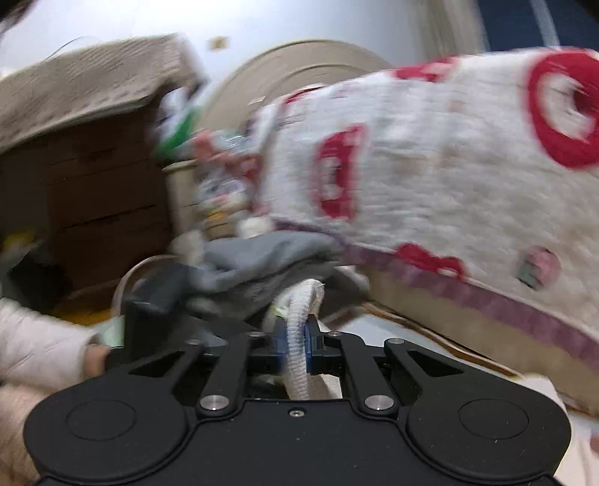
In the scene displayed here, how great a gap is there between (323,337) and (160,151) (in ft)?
3.009

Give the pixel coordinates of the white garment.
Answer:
[300,310]

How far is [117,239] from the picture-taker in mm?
735

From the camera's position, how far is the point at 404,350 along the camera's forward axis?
0.084m

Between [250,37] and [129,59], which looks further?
[250,37]

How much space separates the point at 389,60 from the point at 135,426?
2.356 m

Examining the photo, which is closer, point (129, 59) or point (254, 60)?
point (129, 59)

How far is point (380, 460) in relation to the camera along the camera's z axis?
4.0 centimetres

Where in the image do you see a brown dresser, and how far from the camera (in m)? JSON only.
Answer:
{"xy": [94, 187], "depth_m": 0.629}

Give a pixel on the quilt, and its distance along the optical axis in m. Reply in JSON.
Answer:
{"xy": [449, 168], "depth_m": 0.418}

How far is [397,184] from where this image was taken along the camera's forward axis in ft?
1.708

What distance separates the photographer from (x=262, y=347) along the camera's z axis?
0.098m

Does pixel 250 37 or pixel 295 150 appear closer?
pixel 295 150

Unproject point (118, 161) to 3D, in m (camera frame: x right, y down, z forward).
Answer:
(-0.511, -0.284, 0.653)

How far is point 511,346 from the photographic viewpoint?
36.7 cm

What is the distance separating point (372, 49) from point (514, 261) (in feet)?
6.410

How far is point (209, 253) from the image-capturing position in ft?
1.665

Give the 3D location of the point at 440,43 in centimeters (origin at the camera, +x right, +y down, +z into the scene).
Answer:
(128.7, -194.1, 169.1)

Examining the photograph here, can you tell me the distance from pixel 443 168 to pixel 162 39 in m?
0.674

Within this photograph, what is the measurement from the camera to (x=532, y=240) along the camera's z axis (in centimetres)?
31.3
